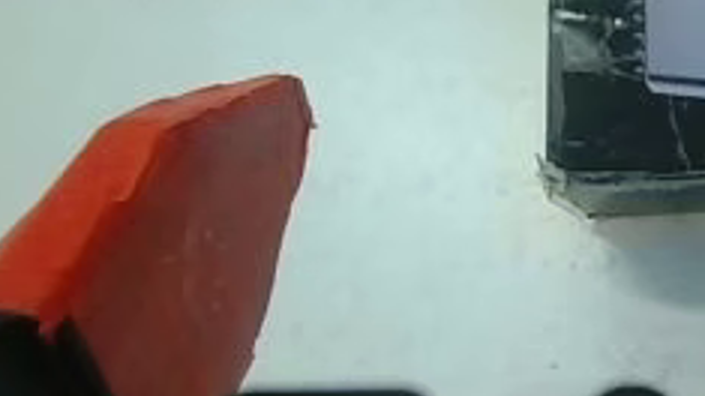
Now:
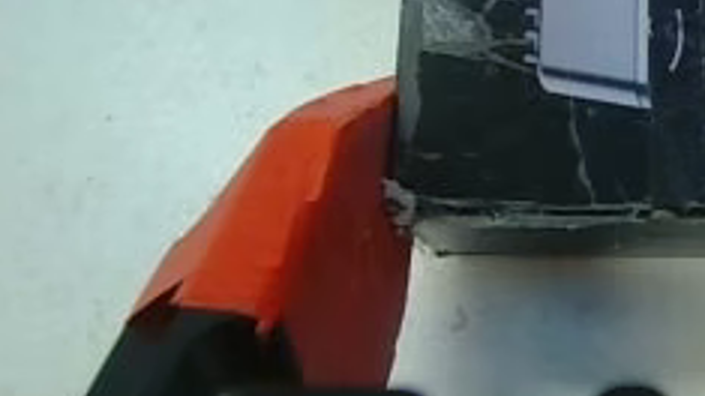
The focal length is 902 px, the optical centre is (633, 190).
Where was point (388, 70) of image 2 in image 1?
[541, 84]
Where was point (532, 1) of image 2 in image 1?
[639, 27]
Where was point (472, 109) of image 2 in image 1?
[601, 109]
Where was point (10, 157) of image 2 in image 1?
hidden
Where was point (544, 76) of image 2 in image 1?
[650, 81]
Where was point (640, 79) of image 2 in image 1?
out of view
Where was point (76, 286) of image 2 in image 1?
[338, 252]
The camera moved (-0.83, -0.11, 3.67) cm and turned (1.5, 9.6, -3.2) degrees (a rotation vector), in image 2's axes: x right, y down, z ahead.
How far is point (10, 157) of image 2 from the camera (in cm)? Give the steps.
Same point in image 1: hidden, so can't triangulate
Depth ~ 13.4 cm
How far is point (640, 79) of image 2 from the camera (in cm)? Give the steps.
Same point in image 1: out of view, so can't triangulate
Depth ~ 10.4 cm
